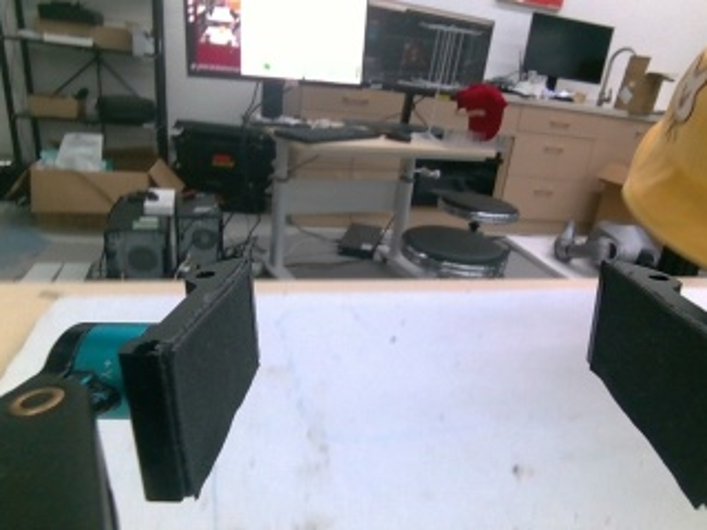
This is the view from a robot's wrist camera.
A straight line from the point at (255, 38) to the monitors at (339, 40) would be thirty centimetres long.
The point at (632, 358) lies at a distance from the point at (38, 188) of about two hundred sixty-six centimetres.
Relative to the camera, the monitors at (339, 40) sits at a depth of one hundred seventy centimetres.
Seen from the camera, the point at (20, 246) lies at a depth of two hundred twelve centimetres.
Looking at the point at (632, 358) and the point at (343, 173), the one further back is the point at (343, 173).
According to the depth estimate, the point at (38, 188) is two hundred twenty-six centimetres from the camera.
